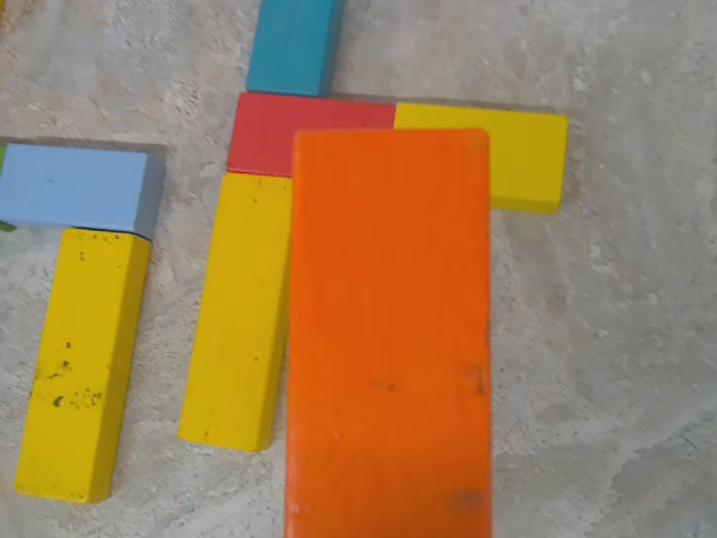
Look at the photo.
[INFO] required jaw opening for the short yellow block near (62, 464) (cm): 3.3
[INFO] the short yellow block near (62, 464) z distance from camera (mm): 223
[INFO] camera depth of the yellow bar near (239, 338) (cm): 22.3
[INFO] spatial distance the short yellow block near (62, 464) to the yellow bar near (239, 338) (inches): 2.9
